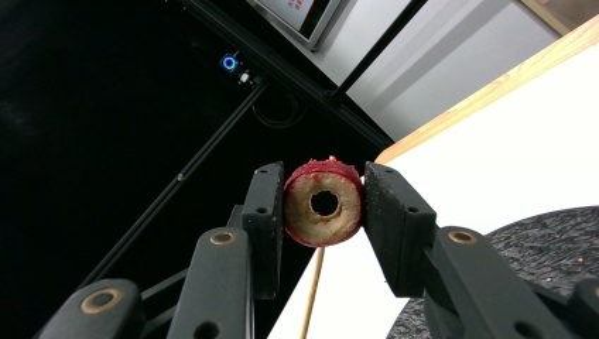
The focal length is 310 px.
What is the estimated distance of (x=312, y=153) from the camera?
150.7cm

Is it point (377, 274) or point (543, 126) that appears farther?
point (377, 274)

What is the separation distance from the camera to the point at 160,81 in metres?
1.312

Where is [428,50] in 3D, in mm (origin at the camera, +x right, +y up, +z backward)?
(572, 524, -1344)

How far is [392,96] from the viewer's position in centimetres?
159.6

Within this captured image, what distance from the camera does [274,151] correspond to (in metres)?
1.435

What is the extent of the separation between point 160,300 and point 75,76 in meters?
1.455

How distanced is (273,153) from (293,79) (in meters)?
0.355

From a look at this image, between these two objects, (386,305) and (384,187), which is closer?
(384,187)

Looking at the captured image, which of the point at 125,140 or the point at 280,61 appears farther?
the point at 280,61

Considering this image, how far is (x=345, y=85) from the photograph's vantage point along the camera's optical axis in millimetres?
1375

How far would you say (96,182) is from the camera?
44.22 inches

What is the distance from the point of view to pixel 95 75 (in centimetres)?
121.5

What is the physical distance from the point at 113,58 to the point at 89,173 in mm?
491

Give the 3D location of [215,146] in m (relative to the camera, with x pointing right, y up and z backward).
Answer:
(-0.351, 0.097, -1.293)

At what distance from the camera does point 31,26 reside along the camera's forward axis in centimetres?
117.3

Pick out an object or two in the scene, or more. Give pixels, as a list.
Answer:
- red fruit ring (322, 202)

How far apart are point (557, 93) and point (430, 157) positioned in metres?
0.149
